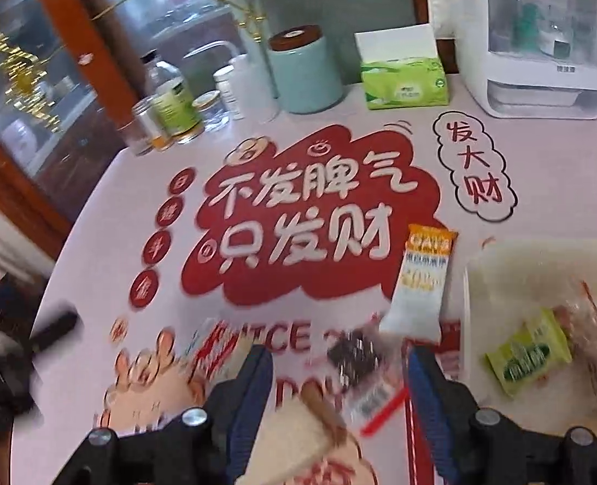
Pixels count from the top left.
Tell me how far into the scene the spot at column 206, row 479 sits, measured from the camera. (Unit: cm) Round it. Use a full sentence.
From where the picture was taken, the spot at column 206, row 479 is about 6 cm away.
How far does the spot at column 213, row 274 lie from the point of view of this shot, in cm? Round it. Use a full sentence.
The depth of the spot at column 213, row 274 is 39 cm.
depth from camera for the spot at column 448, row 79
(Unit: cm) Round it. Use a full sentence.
The spot at column 448, row 79 has a depth from the camera of 50 cm.
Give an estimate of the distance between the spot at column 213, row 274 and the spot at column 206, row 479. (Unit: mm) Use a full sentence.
Measured point to point, the spot at column 213, row 274 and the spot at column 206, row 479 are 336 mm apart.
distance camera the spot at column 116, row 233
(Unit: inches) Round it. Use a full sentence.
Measured from the camera, the spot at column 116, row 233 is 20 in away.
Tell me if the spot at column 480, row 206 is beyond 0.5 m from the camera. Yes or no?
No.
